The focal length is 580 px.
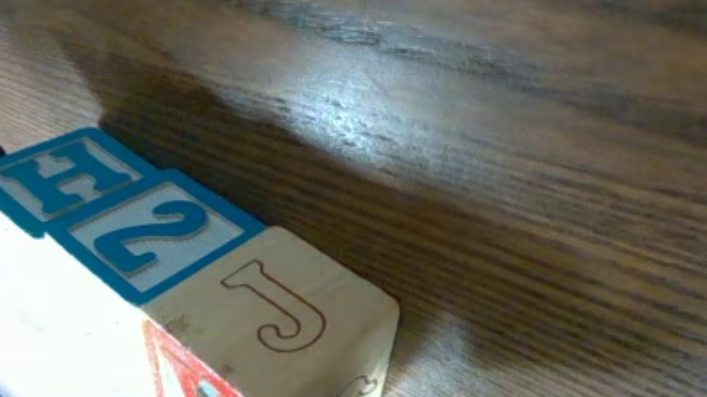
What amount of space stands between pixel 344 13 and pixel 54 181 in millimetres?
74

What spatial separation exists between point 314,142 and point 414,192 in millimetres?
20

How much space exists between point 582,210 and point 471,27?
2.6 cm

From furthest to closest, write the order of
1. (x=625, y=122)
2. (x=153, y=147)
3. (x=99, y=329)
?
1. (x=153, y=147)
2. (x=99, y=329)
3. (x=625, y=122)

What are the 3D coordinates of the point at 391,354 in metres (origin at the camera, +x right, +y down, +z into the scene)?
(0.007, 0.029, 0.106)

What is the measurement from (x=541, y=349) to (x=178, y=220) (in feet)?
0.224

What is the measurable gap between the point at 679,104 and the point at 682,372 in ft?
0.112

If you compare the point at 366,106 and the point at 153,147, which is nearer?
the point at 366,106

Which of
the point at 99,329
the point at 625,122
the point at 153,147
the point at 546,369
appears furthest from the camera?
the point at 153,147

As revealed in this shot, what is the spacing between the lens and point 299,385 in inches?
3.25

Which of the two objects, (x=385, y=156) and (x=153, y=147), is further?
(x=153, y=147)

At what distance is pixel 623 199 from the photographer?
66 mm

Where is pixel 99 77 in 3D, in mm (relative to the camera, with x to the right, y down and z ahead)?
(-57, -27, 132)

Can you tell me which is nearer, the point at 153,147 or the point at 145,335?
the point at 145,335

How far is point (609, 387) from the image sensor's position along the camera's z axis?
0.257 feet

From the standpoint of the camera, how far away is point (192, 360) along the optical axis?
85 millimetres

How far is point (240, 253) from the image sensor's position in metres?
0.104

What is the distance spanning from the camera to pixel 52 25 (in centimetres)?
13.5

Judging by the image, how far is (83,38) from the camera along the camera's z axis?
0.424ft

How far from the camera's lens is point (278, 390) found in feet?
0.267

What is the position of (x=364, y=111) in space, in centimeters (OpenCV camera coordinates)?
(0.2, -1.3, 8.6)

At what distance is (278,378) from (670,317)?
0.172 ft

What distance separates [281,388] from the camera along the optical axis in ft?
0.268
